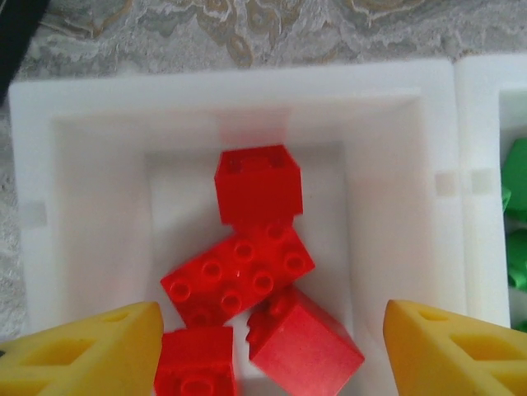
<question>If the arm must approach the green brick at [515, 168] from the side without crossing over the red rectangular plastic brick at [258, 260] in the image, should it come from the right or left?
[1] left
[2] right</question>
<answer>2</answer>
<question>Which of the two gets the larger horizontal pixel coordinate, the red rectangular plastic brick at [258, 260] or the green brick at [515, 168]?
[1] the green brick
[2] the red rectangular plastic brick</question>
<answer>1</answer>
